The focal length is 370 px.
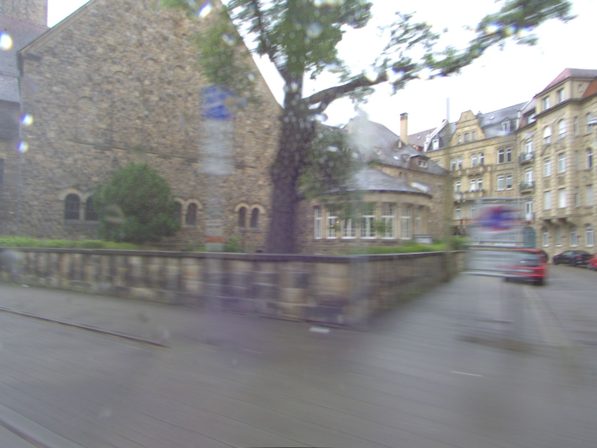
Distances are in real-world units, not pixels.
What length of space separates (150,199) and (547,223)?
4389cm

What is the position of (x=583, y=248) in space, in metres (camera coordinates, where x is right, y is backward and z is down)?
(29.68, -39.04, 2.50)

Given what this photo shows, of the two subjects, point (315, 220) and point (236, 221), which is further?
point (315, 220)

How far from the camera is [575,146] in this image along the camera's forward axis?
3954 cm

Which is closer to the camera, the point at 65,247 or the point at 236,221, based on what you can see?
the point at 65,247

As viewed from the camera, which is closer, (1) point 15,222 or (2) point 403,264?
(2) point 403,264

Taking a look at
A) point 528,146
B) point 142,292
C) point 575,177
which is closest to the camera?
point 142,292

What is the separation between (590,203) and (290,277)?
1744 inches

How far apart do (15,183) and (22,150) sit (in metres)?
1.85

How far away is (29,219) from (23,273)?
9804 mm

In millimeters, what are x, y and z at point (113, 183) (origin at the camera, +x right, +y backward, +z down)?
(-9922, -19453, -2079)

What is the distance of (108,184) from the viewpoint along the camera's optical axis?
63.7 feet

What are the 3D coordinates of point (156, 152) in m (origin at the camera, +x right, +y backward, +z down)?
(-8.85, -22.65, -4.28)

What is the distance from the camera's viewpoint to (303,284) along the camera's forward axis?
619 centimetres

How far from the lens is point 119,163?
70.3 feet

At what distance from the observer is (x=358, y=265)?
5.77 meters

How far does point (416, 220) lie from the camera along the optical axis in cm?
2773

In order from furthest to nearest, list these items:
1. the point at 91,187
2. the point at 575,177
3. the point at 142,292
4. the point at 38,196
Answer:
the point at 575,177, the point at 91,187, the point at 38,196, the point at 142,292

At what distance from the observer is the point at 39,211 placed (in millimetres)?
19043

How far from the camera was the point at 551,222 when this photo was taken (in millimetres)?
43321

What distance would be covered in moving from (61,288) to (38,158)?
42.0 ft

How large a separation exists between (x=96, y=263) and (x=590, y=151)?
4707 centimetres

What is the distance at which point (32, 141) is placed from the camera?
19.0 m
